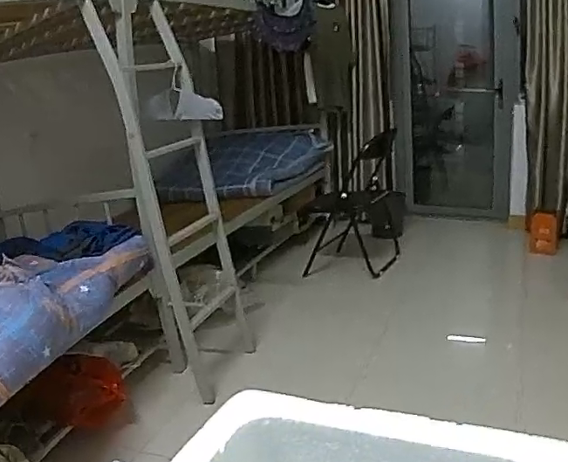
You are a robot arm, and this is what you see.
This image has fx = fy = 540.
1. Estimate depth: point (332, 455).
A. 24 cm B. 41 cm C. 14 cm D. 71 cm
A
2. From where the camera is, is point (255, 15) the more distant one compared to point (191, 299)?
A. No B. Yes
B
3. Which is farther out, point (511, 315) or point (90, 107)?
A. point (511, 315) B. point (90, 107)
B
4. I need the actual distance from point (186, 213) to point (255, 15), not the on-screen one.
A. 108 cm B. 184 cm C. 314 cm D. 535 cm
A
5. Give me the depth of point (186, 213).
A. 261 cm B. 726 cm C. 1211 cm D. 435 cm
A
